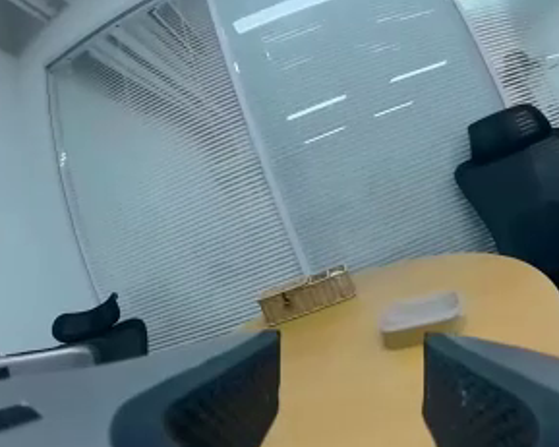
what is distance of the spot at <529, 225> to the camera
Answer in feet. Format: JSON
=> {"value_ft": 2.9}
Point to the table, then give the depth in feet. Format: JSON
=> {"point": [349, 432], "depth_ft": 1.2}
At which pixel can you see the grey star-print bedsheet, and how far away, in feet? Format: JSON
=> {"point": null, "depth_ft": null}
